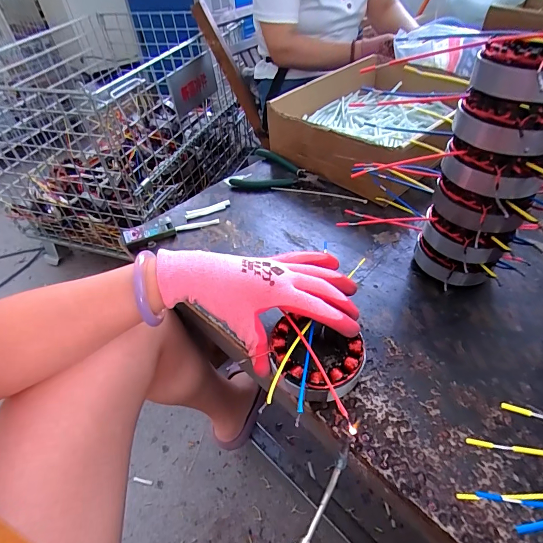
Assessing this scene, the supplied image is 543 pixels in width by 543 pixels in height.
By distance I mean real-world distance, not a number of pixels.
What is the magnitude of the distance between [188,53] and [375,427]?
143.4 centimetres

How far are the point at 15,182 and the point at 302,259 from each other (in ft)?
3.757

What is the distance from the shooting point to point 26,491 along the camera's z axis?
30.3 centimetres

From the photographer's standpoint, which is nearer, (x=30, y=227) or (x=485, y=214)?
(x=485, y=214)

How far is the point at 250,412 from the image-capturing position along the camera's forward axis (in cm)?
67.0

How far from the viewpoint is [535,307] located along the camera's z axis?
0.382m

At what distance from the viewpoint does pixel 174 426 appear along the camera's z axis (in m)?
0.862

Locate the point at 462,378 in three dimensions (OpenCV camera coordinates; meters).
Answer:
(0.179, 0.100, 0.330)

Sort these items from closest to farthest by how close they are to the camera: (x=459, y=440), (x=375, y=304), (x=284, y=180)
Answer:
(x=459, y=440), (x=375, y=304), (x=284, y=180)

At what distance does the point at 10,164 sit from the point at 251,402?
3.336 feet

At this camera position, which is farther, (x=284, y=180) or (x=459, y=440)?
(x=284, y=180)

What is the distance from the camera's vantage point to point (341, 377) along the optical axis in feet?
0.973

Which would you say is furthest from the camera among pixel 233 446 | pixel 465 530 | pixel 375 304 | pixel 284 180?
pixel 233 446

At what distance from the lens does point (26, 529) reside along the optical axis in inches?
11.66

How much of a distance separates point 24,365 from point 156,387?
17.4cm

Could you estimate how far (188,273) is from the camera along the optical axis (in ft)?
0.980

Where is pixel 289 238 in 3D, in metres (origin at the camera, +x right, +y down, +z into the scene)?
(0.024, -0.044, 0.471)

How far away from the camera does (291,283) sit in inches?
12.49

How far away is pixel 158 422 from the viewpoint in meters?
0.867

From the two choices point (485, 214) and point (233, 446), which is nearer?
point (485, 214)

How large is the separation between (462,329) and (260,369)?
214 mm

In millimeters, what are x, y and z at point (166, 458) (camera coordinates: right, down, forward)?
(-244, 433, 820)

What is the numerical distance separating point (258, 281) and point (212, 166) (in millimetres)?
1098
